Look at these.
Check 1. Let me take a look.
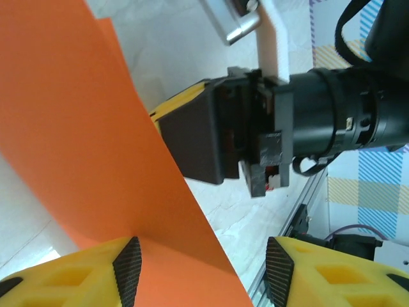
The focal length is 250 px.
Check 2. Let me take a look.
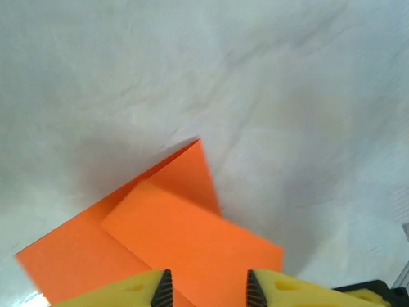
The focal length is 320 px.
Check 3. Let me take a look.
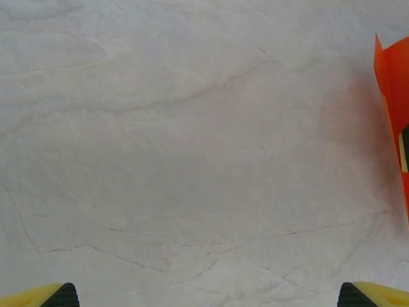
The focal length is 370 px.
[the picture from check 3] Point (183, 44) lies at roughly 0.370 meters from the camera.
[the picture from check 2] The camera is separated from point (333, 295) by 0.070 meters.
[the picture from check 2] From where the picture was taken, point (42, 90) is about 0.114 meters away.
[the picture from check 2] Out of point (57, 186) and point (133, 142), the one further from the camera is point (133, 142).
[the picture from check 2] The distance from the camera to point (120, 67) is 0.133 meters.
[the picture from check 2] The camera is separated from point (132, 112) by 0.139 meters.
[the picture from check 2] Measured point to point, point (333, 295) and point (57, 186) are 0.101 meters apart.
